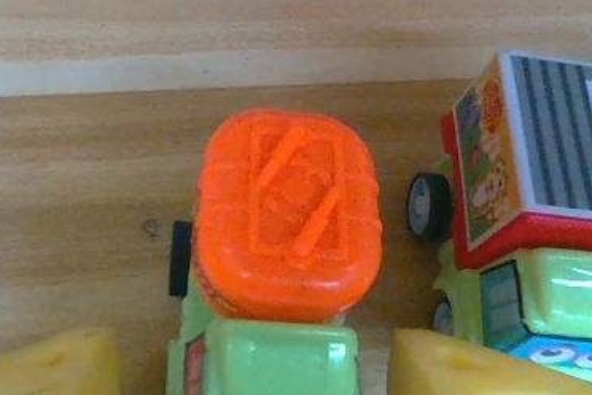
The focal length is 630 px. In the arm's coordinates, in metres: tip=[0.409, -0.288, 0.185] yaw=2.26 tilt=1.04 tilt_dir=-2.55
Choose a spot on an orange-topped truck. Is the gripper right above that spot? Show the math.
Orange-topped truck: pixel (280, 285)
Where the gripper would land: (254, 358)
Gap right in the picture ~ 0.000 m
Gap up in the picture ~ 0.004 m
Picture right, in the arm's axes = (cos(yaw), sin(yaw)) = (cos(2.26), sin(2.26)) = (-0.636, 0.772)
Picture up, in the arm's axes = (-sin(yaw), cos(yaw)) = (-0.772, -0.636)
Move = gap right * picture right + gap up * picture up = 0.000 * (-0.636, 0.772) + 0.004 * (-0.772, -0.636) = (-0.003, -0.003) m
Goal = tip + move = (0.409, -0.288) + (-0.003, -0.003) = (0.406, -0.291) m
Length of the move = sqrt((-0.003)**2 + (-0.003)**2) = 0.004 m
Lined up (within 0.02 m)? 0.004 < 0.02, so yes
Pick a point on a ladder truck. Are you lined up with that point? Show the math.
Ladder truck: pixel (551, 206)
Where the gripper would land: (254, 358)
Gap right in the picture ~ 0.038 m
Gap up in the picture ~ 0.015 m
Picture right, in the arm's axes = (cos(yaw), sin(yaw)) = (cos(2.26), sin(2.26)) = (-0.636, 0.772)
Picture up, in the arm's axes = (-sin(yaw), cos(yaw)) = (-0.772, -0.636)
Move = gap right * picture right + gap up * picture up = 0.038 * (-0.636, 0.772) + 0.015 * (-0.772, -0.636) = (-0.036, 0.020) m
Goal = tip + move = (0.409, -0.288) + (-0.036, 0.020) = (0.373, -0.268) m
Length of the move = sqrt((-0.036)**2 + 0.020**2) = 0.041 m
Lined up (within 0.02 m)? 0.041 >= 0.02, so no
